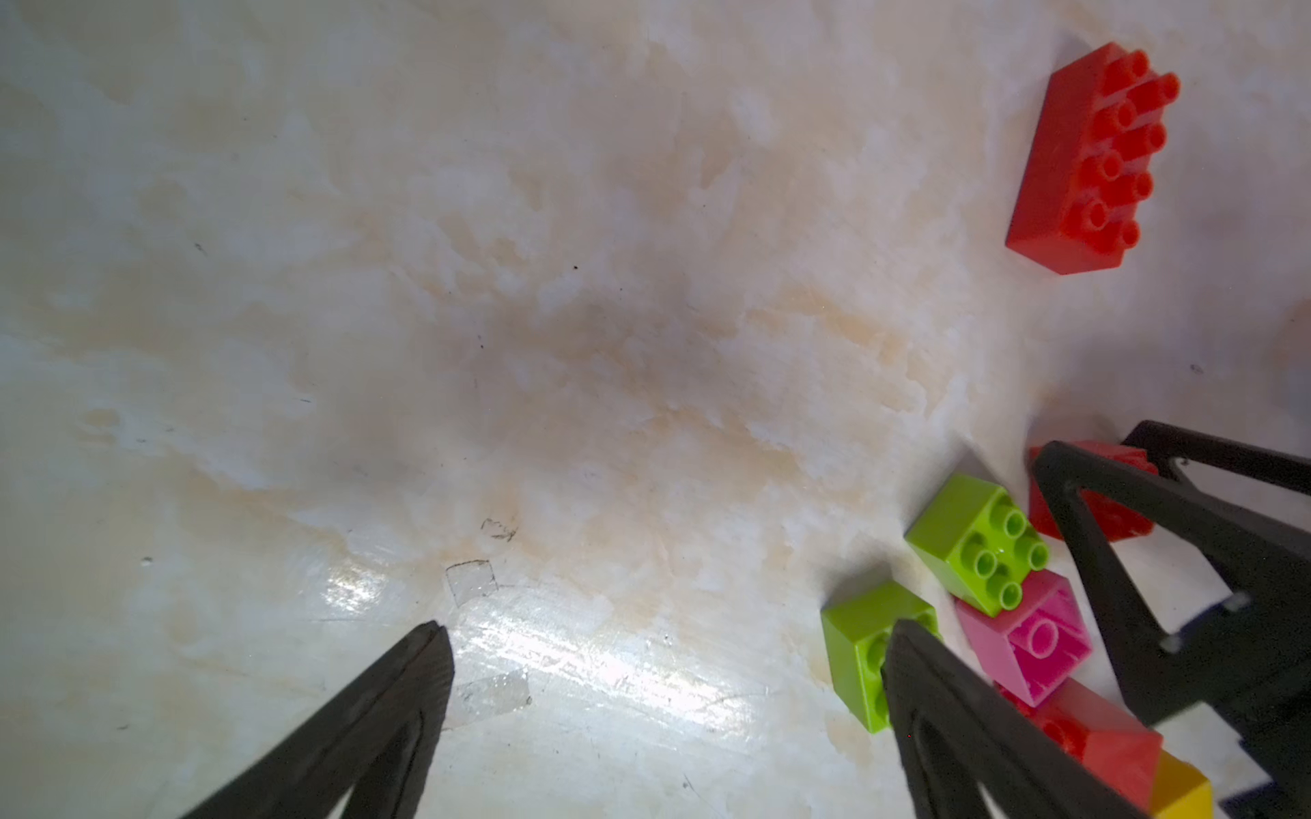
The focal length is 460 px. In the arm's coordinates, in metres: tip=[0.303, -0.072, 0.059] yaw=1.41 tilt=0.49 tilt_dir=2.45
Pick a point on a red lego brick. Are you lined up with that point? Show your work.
Red lego brick: pixel (1099, 138)
Where the gripper would land: (620, 558)
Gap right in the image ~ 0.163 m
Gap up in the image ~ 0.127 m
Image right, in the arm's axes = (cos(yaw), sin(yaw)) = (cos(1.41), sin(1.41)) = (0.160, 0.987)
Image up, in the arm's axes = (-sin(yaw), cos(yaw)) = (-0.987, 0.160)
Move = gap right * image right + gap up * image up = 0.163 * (0.160, 0.987) + 0.127 * (-0.987, 0.160) = (-0.099, 0.181) m
Target = tip + move = (0.303, -0.072) + (-0.099, 0.181) = (0.204, 0.109) m
Length of the move = sqrt((-0.099)**2 + 0.181**2) = 0.206 m
Lined up (within 0.02 m)? 0.206 >= 0.02, so no
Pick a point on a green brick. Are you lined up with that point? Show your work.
Green brick: pixel (857, 624)
Where the gripper would land: (620, 558)
Gap right in the image ~ 0.078 m
Gap up in the image ~ -0.026 m
Image right, in the arm's axes = (cos(yaw), sin(yaw)) = (cos(1.41), sin(1.41)) = (0.160, 0.987)
Image up, in the arm's axes = (-sin(yaw), cos(yaw)) = (-0.987, 0.160)
Move = gap right * image right + gap up * image up = 0.078 * (0.160, 0.987) + (-0.026) * (-0.987, 0.160) = (0.038, 0.073) m
Target = tip + move = (0.303, -0.072) + (0.038, 0.073) = (0.341, 0.001) m
Length of the move = sqrt(0.038**2 + 0.073**2) = 0.082 m
Lined up (within 0.02 m)? 0.082 >= 0.02, so no
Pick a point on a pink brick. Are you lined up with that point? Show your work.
Pink brick: pixel (1031, 643)
Where the gripper would land: (620, 558)
Gap right in the image ~ 0.147 m
Gap up in the image ~ -0.040 m
Image right, in the arm's axes = (cos(yaw), sin(yaw)) = (cos(1.41), sin(1.41)) = (0.160, 0.987)
Image up, in the arm's axes = (-sin(yaw), cos(yaw)) = (-0.987, 0.160)
Move = gap right * image right + gap up * image up = 0.147 * (0.160, 0.987) + (-0.040) * (-0.987, 0.160) = (0.063, 0.139) m
Target = tip + move = (0.303, -0.072) + (0.063, 0.139) = (0.366, 0.067) m
Length of the move = sqrt(0.063**2 + 0.139**2) = 0.153 m
Lined up (within 0.02 m)? 0.153 >= 0.02, so no
